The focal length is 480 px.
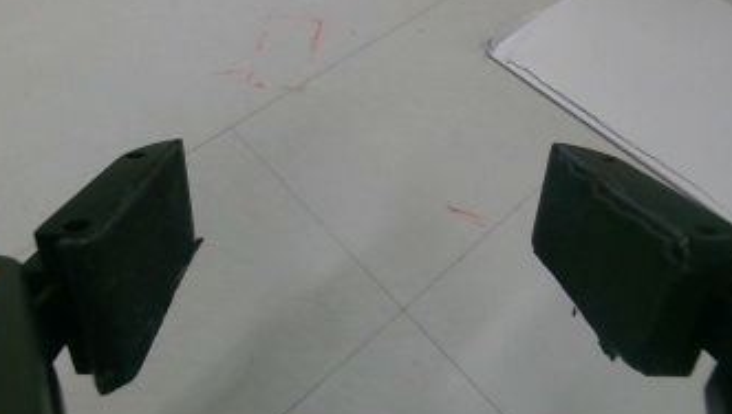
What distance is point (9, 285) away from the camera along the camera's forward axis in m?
0.063

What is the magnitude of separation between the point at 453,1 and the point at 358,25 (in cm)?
4.7

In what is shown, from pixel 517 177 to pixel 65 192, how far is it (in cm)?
16.0

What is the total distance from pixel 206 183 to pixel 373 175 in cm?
5.9

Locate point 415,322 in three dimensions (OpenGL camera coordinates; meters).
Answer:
(0.015, -0.036, -0.148)

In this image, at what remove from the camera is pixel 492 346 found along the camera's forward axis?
5.77 inches

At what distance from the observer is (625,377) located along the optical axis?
0.477 feet

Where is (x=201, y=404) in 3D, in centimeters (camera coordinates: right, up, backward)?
(-4.6, -5.5, -13.0)

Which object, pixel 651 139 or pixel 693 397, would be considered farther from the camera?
pixel 651 139

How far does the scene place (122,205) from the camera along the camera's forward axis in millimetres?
75

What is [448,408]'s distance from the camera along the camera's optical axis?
13.7 cm

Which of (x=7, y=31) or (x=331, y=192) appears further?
(x=7, y=31)

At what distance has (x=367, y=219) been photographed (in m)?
0.164

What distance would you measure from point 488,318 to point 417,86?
96 millimetres

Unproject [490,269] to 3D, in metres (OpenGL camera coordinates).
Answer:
(0.041, -0.021, -0.159)

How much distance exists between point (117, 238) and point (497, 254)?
0.122m

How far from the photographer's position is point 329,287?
0.151m

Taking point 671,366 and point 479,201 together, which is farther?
point 479,201

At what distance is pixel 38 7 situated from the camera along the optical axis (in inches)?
7.90

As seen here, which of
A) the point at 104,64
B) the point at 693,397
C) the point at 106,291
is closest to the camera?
the point at 106,291

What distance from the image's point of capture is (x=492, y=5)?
22.4cm

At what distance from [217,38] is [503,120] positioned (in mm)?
123

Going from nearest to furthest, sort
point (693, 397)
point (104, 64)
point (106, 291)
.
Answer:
1. point (106, 291)
2. point (693, 397)
3. point (104, 64)
